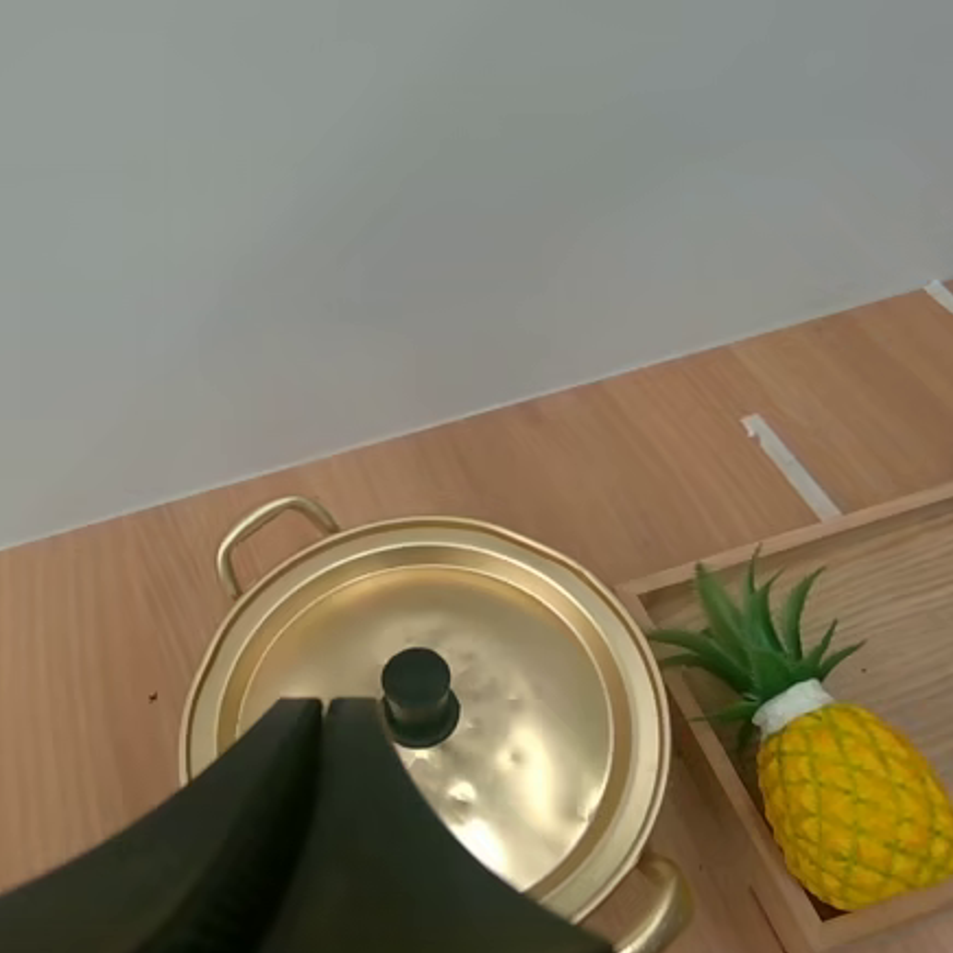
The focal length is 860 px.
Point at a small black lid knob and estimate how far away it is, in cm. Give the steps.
Pixel: (418, 693)
Edges: (404, 649), (432, 746)
Size in the image = sqrt((432 - 404)**2 + (746 - 649)**2) = 101 px
True size ~ 3.5 cm
Distance = focal length * true size / size in the image = 860 * 3.5 / 101 = 29.8 cm
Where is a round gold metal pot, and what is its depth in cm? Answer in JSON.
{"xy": [547, 656], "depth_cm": 31.3}
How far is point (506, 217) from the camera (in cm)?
40.2
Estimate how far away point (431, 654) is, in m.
0.29
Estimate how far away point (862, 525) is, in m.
0.40
